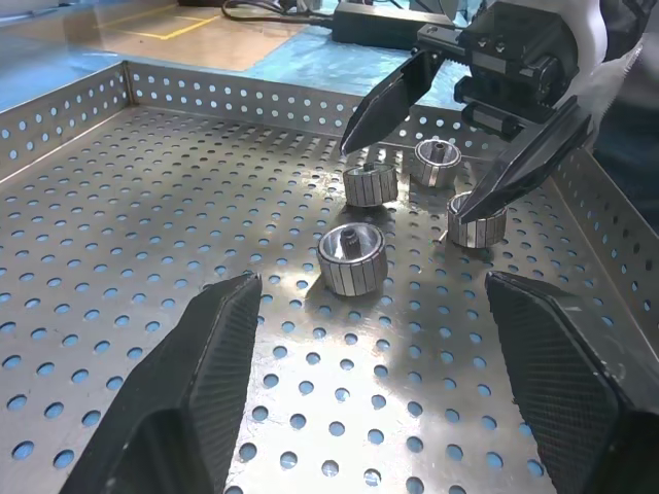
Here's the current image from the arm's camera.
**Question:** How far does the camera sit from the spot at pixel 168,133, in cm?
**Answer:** 34.5 centimeters

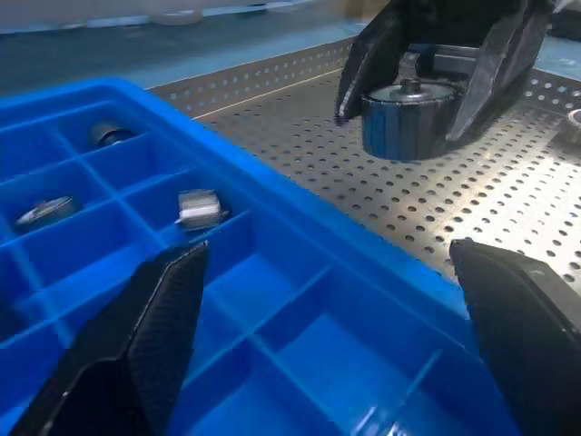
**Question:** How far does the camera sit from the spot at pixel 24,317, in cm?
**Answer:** 15.9 centimeters

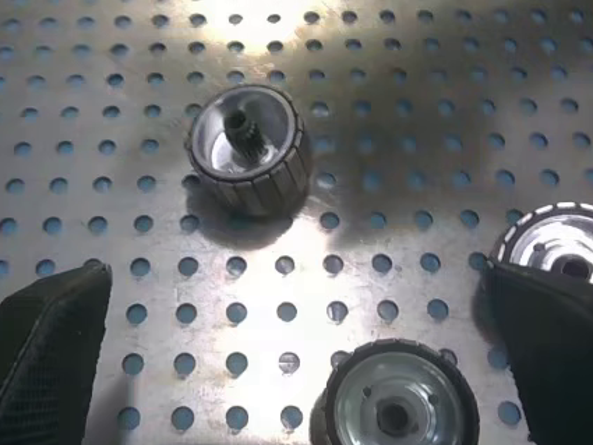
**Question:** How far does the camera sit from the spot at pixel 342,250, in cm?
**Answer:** 17.3 centimeters

